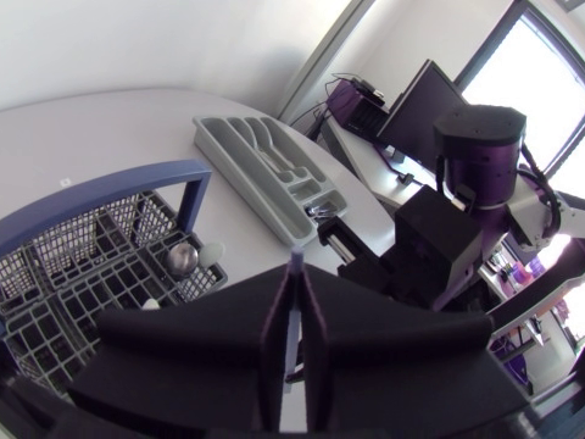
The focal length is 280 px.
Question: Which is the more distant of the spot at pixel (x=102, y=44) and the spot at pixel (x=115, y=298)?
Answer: the spot at pixel (x=102, y=44)

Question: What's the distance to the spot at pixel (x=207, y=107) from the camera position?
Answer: approximately 72.8 centimetres

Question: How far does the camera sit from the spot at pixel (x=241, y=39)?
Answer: approximately 77.5 centimetres

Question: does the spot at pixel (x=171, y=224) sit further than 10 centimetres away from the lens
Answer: yes

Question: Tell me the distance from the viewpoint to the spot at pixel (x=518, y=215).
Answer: approximately 14.6 centimetres

